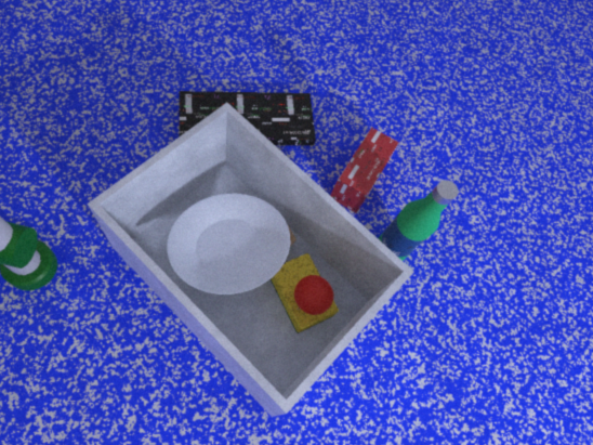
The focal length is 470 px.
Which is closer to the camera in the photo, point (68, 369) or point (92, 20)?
point (68, 369)

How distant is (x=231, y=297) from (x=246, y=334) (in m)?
0.07

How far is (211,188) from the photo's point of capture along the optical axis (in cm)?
85.0

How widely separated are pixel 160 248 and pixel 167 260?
0.03 m

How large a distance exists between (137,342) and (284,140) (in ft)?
1.47

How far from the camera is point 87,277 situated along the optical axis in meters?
0.75

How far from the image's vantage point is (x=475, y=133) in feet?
3.27

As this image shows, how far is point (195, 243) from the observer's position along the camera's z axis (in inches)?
28.66

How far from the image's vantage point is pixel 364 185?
82.0 centimetres

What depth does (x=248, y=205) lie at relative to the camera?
0.76 m

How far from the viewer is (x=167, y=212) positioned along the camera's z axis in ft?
2.68

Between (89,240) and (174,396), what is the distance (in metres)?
0.30

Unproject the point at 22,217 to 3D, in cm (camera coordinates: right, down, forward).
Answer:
(-46.6, -0.9, 77.7)

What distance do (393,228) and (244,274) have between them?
10.04 inches

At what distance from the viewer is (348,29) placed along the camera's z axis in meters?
1.06

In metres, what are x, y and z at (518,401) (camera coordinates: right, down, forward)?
(0.368, 0.296, 0.783)

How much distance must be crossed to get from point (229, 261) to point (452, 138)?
55.7cm

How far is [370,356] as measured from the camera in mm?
774

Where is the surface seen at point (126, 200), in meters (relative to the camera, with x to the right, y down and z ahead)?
(-0.251, -0.032, 0.679)

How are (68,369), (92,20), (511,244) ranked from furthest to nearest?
(92,20), (511,244), (68,369)

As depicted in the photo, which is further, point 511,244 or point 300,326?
point 511,244

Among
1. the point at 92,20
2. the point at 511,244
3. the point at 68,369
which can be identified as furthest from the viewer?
the point at 92,20
